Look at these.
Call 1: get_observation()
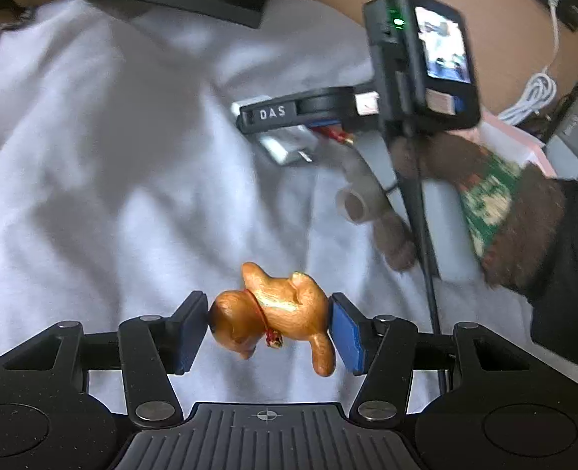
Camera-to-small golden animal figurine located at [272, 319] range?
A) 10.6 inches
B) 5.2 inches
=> B) 5.2 inches
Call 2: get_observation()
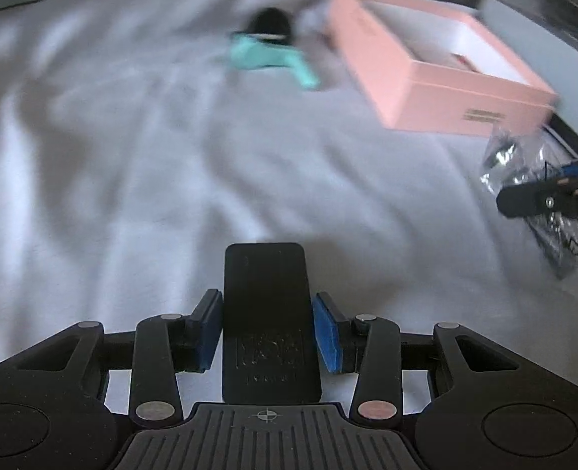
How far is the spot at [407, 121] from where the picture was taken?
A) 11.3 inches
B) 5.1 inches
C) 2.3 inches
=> A) 11.3 inches
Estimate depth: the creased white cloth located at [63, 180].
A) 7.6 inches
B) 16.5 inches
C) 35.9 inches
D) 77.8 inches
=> A) 7.6 inches
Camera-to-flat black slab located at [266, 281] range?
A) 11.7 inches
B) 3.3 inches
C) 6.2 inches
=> C) 6.2 inches
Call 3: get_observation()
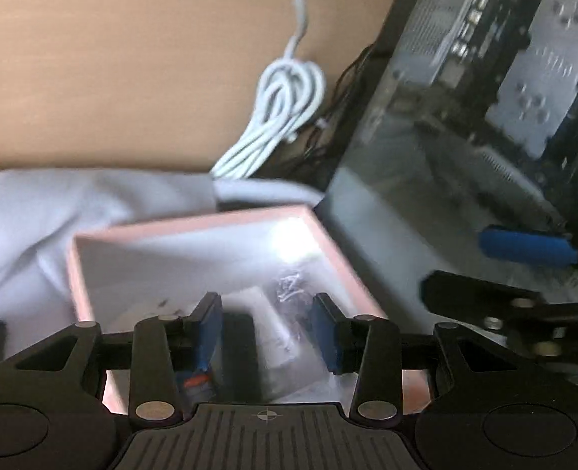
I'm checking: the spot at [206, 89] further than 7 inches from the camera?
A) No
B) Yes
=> B) Yes
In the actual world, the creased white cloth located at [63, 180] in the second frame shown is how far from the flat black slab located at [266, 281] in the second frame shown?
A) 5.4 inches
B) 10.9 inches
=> A) 5.4 inches
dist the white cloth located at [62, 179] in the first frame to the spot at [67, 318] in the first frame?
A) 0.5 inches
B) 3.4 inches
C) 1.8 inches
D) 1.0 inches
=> B) 3.4 inches
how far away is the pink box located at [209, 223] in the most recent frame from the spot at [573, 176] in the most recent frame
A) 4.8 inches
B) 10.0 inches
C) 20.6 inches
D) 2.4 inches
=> B) 10.0 inches
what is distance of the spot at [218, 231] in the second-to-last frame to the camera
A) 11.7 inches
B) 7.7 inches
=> B) 7.7 inches
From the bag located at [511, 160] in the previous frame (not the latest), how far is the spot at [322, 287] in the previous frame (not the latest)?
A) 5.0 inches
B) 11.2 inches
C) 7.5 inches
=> A) 5.0 inches
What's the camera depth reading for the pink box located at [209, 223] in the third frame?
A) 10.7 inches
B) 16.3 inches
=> A) 10.7 inches
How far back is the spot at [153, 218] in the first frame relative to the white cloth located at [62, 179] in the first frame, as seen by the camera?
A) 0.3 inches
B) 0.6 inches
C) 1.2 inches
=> C) 1.2 inches
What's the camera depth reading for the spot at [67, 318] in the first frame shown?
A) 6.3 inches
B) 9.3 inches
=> A) 6.3 inches
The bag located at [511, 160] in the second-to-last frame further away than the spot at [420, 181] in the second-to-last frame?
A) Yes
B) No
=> B) No
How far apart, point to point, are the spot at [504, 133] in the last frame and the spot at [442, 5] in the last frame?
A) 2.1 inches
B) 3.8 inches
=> B) 3.8 inches
